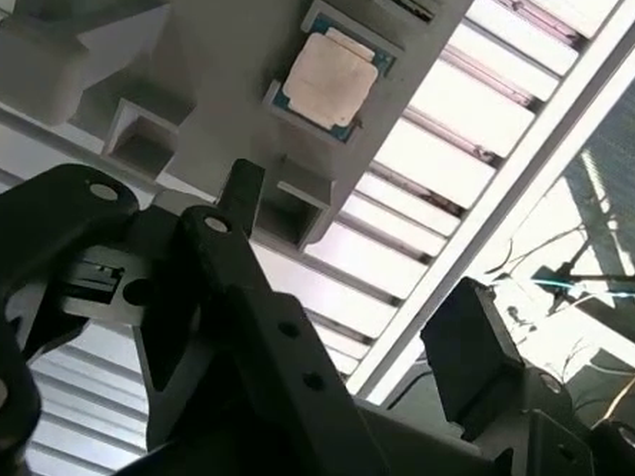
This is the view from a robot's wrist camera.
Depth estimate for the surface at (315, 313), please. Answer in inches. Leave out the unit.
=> 16.2
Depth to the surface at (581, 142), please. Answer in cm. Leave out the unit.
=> 34.7
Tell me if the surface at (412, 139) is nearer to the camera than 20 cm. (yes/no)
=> no
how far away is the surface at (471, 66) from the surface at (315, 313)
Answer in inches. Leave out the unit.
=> 7.7
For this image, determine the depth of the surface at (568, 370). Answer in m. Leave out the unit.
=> 1.445
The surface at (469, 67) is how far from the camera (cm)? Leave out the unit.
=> 33.2
